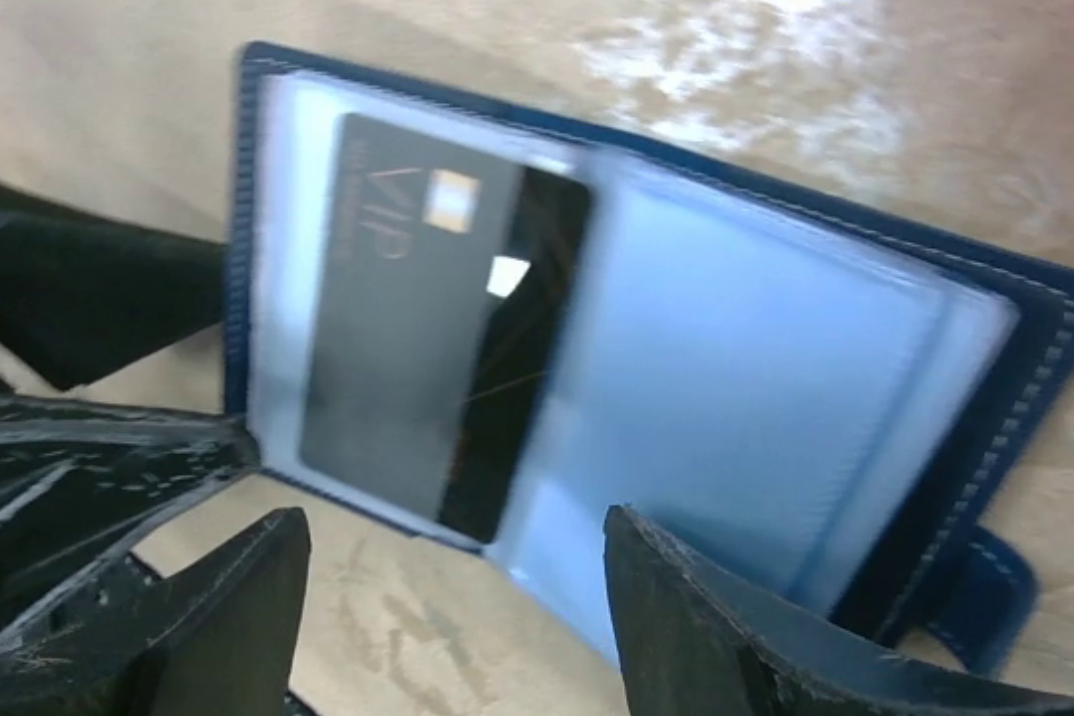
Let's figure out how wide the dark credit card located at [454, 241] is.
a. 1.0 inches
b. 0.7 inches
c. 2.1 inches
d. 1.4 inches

c.

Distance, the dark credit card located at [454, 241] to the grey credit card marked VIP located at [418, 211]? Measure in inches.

0.4 inches

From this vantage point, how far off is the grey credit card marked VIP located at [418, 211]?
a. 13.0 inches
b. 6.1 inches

b.

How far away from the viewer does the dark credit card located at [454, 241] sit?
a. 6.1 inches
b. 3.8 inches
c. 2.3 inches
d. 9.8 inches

a.

